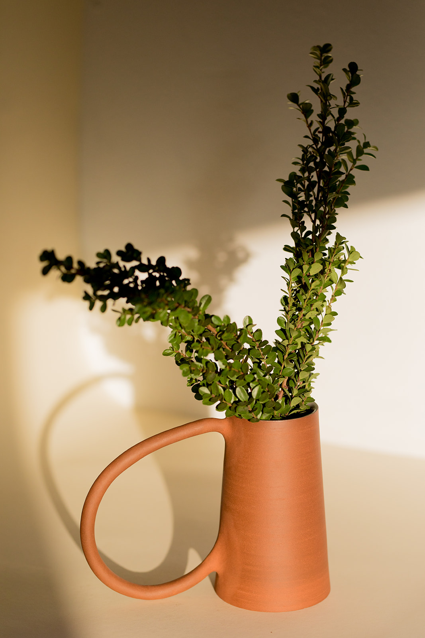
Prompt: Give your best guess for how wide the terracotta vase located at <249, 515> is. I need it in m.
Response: My estimate is 0.257 metres.

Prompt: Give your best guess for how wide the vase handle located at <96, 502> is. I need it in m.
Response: My estimate is 0.142 metres.

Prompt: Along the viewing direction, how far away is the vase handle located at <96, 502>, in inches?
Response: 37.9 inches, roughly.

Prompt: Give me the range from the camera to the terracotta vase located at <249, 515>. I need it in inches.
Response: Estimated at 39.1 inches.

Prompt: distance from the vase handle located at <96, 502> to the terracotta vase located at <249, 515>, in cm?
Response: roughly 16.2 centimetres

